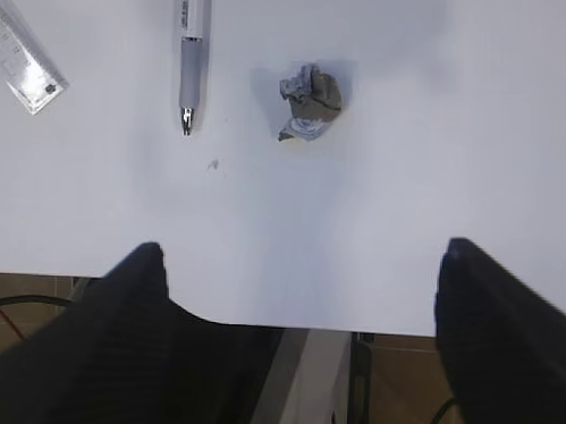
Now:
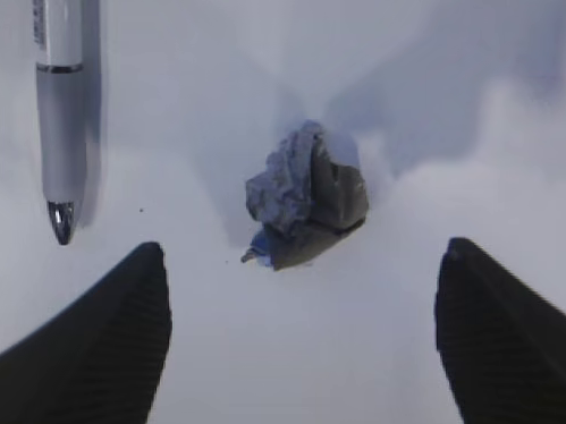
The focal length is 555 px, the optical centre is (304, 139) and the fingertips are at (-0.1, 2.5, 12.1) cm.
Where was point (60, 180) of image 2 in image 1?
[189, 96]
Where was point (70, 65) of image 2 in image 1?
[197, 37]
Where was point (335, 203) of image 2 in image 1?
[321, 88]
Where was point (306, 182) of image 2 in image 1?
[308, 82]
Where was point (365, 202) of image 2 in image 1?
[338, 94]
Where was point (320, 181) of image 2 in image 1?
[315, 81]
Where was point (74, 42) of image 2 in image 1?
[200, 24]
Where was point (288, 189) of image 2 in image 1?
[300, 86]
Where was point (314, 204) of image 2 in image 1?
[312, 91]
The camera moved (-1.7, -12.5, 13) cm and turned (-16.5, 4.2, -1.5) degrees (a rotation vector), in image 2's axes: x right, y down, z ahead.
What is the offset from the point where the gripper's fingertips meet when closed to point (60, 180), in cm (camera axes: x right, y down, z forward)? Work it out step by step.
Same point in image 1: (189, 96)
Lens distortion: small
With the camera's turn undone = (189, 96) rotated by (16.5, -4.2, 1.5) degrees = (139, -80)
Disparity in y = -80 - 180 = -260 px
Pixels from centre = -80 - 139 = -219 px
Depth = (focal length * move down - pixels from centre * move ahead) / disparity = (555 * (-12.5) - (-219) * 13) / (-260) = (-6937.5 - (-2847)) / (-260) = -4090.5 / (-260) = 15.7 cm
Right of the camera = (x - centre x) * depth / focal length = (60 - 304) * 15.7 / 555 = -6.9 cm
Down from the camera = (y - centre y) * depth / focal length = (180 - 139) * 15.7 / 555 = 1.2 cm
Offset = (right, down, depth) - fingertips = (-6.9, 1.2, 15.7) - (-0.1, 2.5, 12.1) = (-6.8, -1.3, 3.6) cm
Between the fingers? no
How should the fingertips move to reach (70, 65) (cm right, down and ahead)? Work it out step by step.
Same point in image 1: (197, 37)
Lens distortion: small
With the camera's turn undone = (197, 37) rotated by (16.5, -4.2, 1.5) degrees = (146, -150)
Disparity in y = -150 - 65 = -215 px
Pixels from centre = -150 - 139 = -289 px
Depth = (focal length * move down - pixels from centre * move ahead) / disparity = (555 * (-12.5) - (-289) * 13) / (-215) = (-6937.5 - (-3757)) / (-215) = -3180.5 / (-215) = 14.8 cm
Right of the camera = (x - centre x) * depth / focal length = (70 - 304) * 14.8 / 555 = -6.2 cm
Down from the camera = (y - centre y) * depth / focal length = (65 - 139) * 14.8 / 555 = -2.0 cm
Offset = (right, down, depth) - fingertips = (-6.2, -2.0, 14.8) - (-0.1, 2.5, 12.1) = (-6.1, -4.5, 2.7) cm
Between the fingers? no
